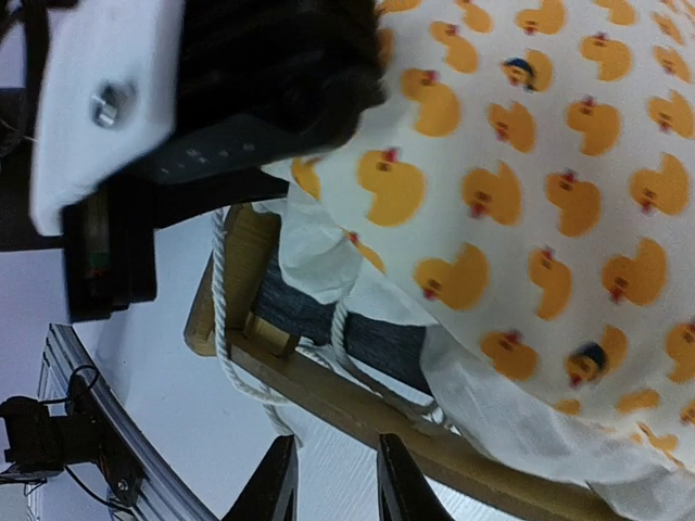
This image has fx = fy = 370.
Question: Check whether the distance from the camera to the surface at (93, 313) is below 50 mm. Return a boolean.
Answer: false

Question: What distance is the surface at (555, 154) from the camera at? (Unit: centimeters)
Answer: 8.2 cm

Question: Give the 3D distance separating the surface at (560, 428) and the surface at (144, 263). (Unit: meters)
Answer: 0.143 m

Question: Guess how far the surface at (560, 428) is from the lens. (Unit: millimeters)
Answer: 104 mm

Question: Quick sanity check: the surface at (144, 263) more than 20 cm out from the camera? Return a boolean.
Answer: false

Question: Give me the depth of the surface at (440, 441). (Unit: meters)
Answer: 0.148 m

